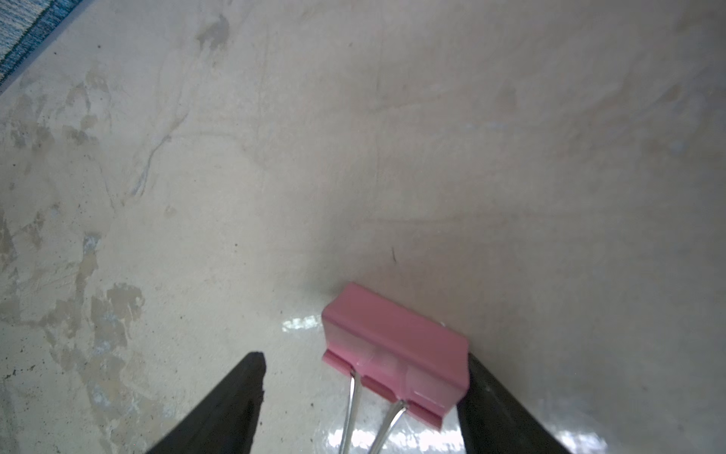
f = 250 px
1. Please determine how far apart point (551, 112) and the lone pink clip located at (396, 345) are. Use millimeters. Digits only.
91
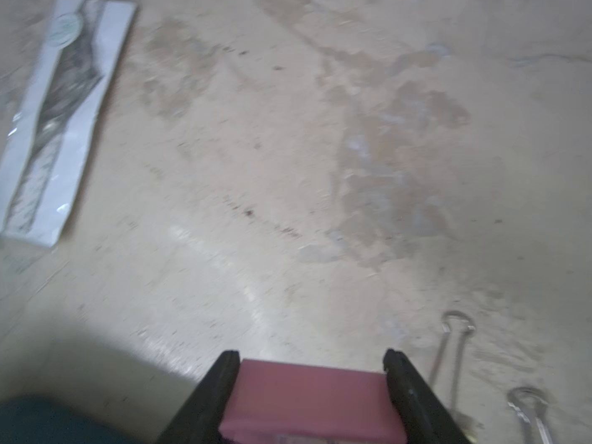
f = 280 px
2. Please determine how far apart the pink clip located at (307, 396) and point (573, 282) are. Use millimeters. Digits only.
230
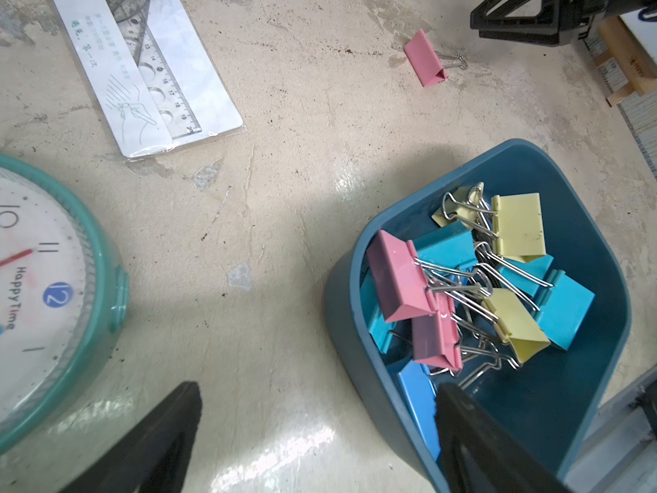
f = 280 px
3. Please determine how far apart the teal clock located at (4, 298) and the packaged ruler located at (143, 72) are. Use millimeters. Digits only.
142
